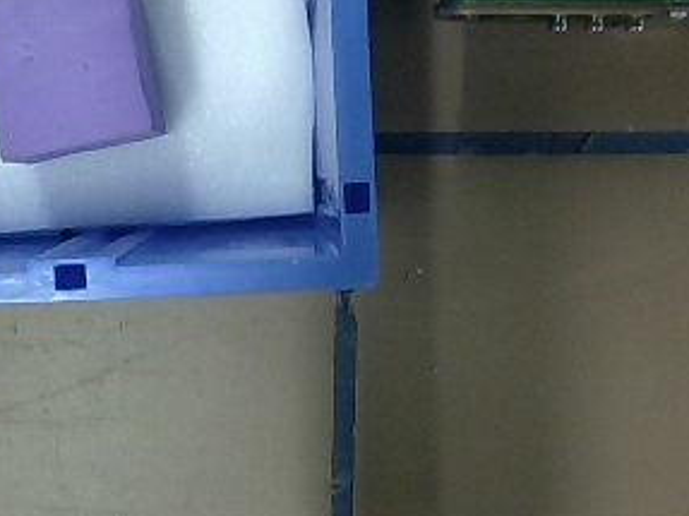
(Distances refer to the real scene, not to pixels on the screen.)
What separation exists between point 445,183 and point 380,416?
0.113m

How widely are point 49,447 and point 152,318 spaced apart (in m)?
0.082

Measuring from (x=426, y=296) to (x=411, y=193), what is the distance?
48mm

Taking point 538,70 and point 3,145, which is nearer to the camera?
point 3,145

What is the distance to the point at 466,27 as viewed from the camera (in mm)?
511

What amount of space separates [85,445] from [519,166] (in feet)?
0.793

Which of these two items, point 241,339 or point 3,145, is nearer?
point 3,145

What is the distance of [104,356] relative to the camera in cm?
51.8

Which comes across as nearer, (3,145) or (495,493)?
(3,145)

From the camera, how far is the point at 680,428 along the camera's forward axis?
0.536 meters

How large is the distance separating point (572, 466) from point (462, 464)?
0.051 m

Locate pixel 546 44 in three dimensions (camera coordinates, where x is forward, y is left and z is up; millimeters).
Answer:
(513, -89, 95)

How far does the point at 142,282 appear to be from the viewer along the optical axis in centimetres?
36.7

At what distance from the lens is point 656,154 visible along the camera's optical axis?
52.1 cm

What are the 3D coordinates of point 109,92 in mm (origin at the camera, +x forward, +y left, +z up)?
(429, 92, 65)

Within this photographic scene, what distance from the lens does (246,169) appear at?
18.62 inches

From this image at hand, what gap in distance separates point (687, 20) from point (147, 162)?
24.7 centimetres

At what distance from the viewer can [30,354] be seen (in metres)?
0.516

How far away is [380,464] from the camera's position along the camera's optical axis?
530 millimetres

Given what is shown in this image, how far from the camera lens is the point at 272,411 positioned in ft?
1.721

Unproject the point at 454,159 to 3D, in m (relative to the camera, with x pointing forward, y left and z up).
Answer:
(0.517, -0.049, 0.045)
